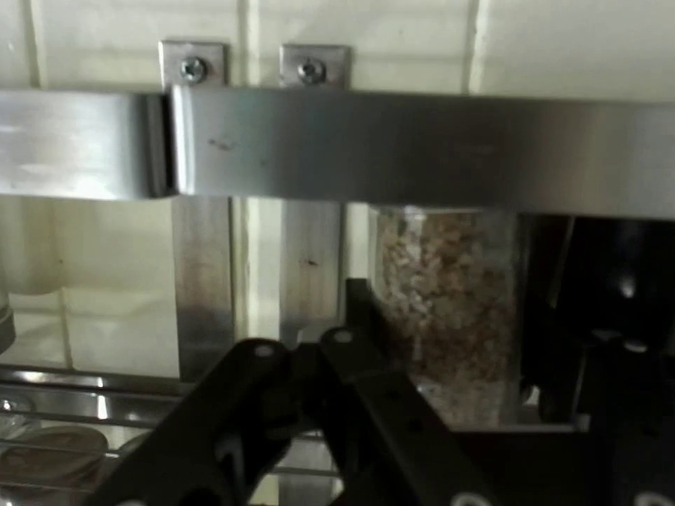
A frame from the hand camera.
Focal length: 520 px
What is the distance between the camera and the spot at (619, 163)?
About 11.0 cm.
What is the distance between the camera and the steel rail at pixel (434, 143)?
About 11.2 cm.
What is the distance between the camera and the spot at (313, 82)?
About 18.8 cm.
